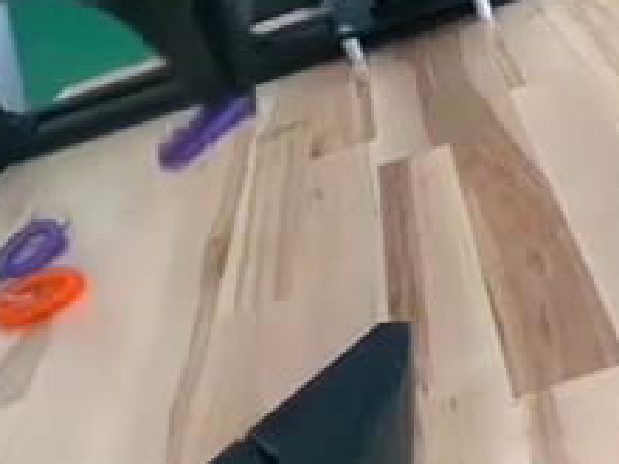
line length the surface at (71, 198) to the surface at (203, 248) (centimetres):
18.1
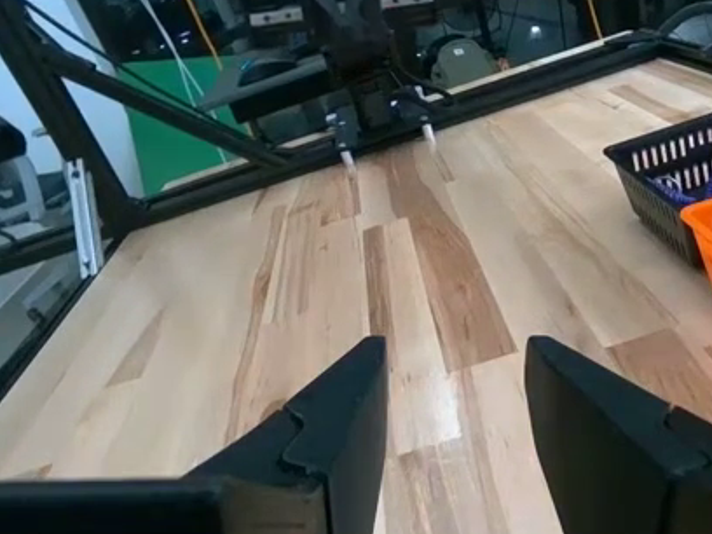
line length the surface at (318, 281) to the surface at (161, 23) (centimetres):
359.8
